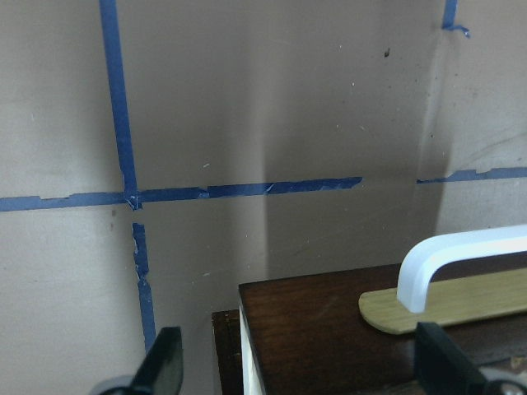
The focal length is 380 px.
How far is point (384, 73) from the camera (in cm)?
29.4
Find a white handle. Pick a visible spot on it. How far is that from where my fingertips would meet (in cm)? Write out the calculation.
Where the fingertips would meet: pixel (295, 335), depth ~ 16.0 cm
White handle: pixel (438, 251), depth ~ 20.0 cm
Forward = object depth - fingertip depth = 20.0 - 16.0 = 4.0 cm
Right of the fingertips ~ 7.8 cm
Down from the fingertips ~ -3.0 cm
Total distance = sqrt(forward**2 + right**2 + down**2) = sqrt(4.0**2 + 7.8**2 + (-3.0)**2) = 9.3 cm
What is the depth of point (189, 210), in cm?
30.0
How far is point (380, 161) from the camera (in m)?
0.32
